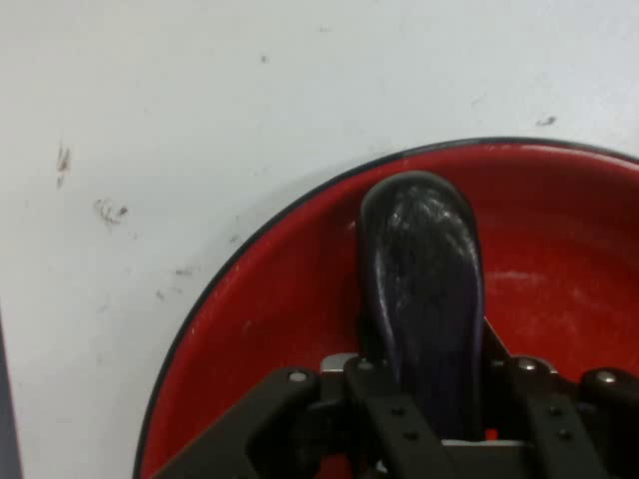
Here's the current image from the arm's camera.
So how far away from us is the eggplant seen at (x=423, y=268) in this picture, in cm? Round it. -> Its depth is about 16 centimeters.
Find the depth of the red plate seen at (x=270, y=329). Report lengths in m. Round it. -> Roughly 0.25 meters from the viewpoint.
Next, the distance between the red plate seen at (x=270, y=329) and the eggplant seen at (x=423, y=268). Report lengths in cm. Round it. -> 10 centimeters
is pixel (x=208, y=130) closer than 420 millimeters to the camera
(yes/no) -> Yes
